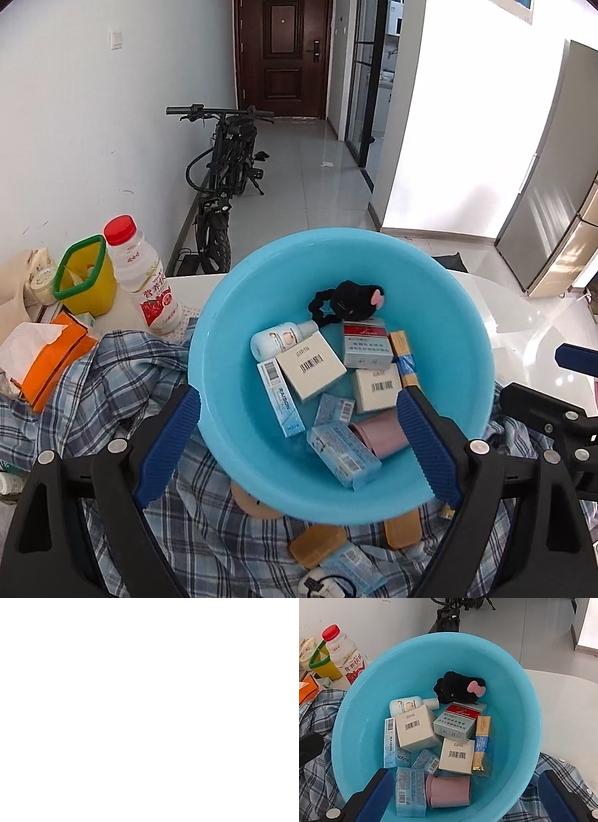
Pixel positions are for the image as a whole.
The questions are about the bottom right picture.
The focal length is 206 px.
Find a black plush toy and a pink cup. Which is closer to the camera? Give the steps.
Black plush toy: at (460, 688), depth ≈ 31.5 cm
Pink cup: at (448, 791), depth ≈ 27.6 cm
Depths: 27.6 < 31.5
Answer: pink cup
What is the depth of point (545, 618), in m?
1.694
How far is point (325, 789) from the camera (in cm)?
31.5
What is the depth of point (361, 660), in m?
0.407
